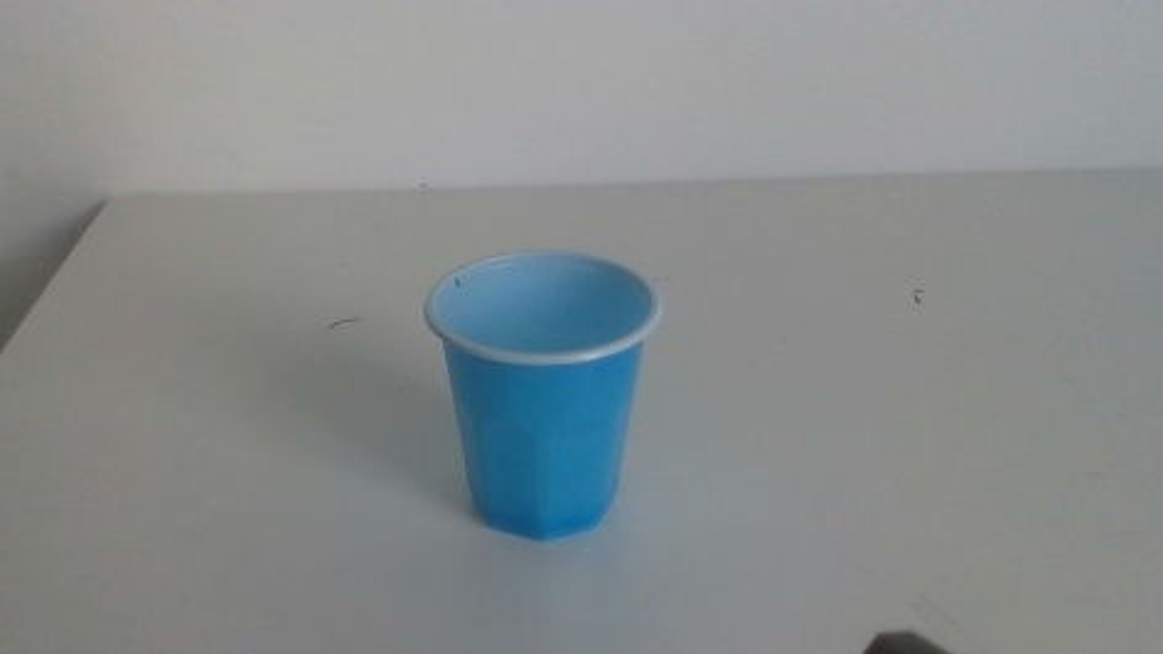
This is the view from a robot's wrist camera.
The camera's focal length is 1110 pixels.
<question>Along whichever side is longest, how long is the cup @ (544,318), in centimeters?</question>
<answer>Estimated 9.7 cm.</answer>
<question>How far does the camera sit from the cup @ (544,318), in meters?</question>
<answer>It's about 0.390 m away.</answer>
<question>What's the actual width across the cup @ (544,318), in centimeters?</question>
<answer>Looks like 6.1 cm.</answer>
